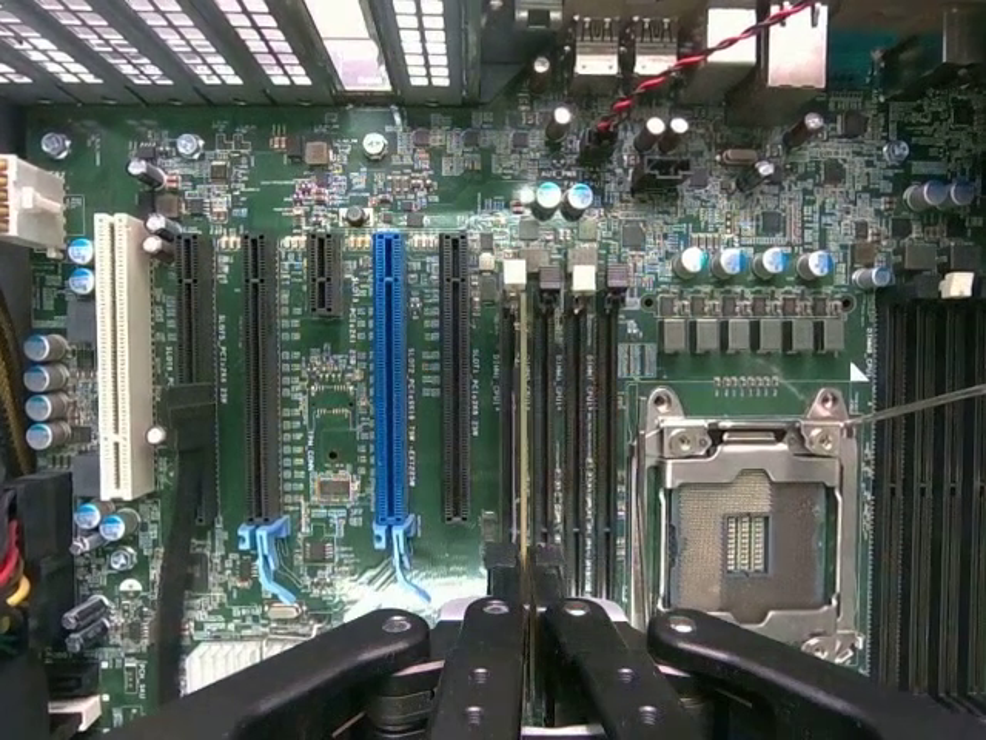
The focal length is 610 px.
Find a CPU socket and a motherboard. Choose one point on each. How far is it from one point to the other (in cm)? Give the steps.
CPU socket: at (751, 520), depth ~ 20.0 cm
Motherboard: at (381, 343), depth ~ 18.8 cm
Gap across the image ~ 13.3 cm
Depth gap = 20.0 - 18.8 = 1.2 cm
Total distance = sqrt(gap across the image**2 + depth gap**2) = sqrt(13.3**2 + 1.2**2) = 13.4 cm
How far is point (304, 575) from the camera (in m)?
0.197
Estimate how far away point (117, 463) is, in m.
0.182
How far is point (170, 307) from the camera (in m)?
0.193
